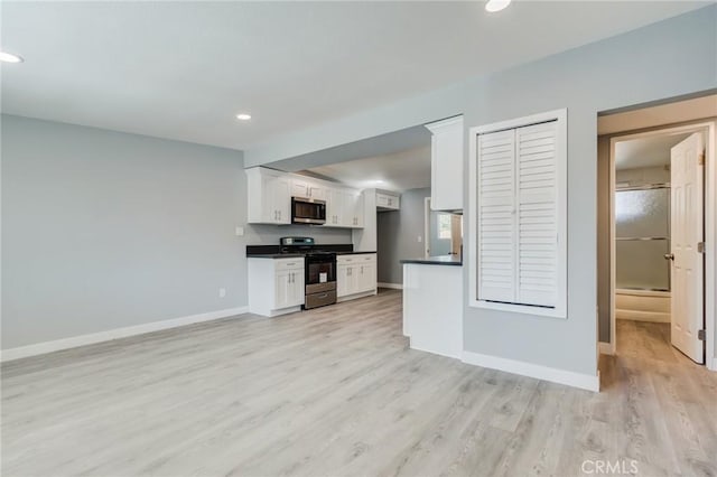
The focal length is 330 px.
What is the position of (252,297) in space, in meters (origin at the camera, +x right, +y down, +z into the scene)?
(-1.69, 0.94, 5.29)

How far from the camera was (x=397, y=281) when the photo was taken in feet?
27.2

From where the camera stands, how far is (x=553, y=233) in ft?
8.43

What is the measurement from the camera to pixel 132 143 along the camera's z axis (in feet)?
13.8

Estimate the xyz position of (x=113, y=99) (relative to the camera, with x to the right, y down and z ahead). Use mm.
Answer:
(-2343, -1335, 3178)

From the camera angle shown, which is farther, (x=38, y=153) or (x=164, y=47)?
(x=38, y=153)

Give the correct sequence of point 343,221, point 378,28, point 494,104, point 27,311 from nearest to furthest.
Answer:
point 378,28, point 494,104, point 27,311, point 343,221

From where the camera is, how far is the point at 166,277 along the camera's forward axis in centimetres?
445

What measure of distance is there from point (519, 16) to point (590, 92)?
839 millimetres

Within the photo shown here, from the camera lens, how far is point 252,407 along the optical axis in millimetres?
2266

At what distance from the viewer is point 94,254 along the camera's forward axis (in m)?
3.91

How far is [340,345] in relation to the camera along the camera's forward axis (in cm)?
357

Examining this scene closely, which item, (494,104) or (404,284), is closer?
(494,104)

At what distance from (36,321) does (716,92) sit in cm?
612

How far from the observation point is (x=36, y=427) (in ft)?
6.72

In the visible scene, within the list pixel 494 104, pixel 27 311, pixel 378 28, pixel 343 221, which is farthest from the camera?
pixel 343 221

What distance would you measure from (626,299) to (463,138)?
4.05m

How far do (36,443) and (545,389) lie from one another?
3.25 meters

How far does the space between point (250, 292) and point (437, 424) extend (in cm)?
400

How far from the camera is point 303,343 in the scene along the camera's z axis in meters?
3.66

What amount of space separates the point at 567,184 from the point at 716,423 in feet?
5.59

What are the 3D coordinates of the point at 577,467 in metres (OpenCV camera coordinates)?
(1.07, 1.12, 1.62)

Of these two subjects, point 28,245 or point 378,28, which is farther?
point 28,245
